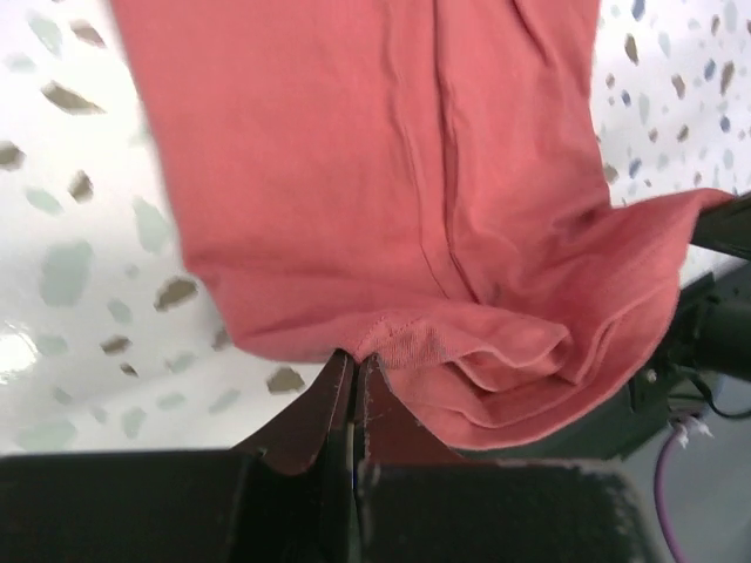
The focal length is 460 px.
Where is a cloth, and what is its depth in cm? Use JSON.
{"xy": [387, 187], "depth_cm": 23.2}
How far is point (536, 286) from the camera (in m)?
0.247
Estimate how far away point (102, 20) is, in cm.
16.5
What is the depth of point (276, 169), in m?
0.201
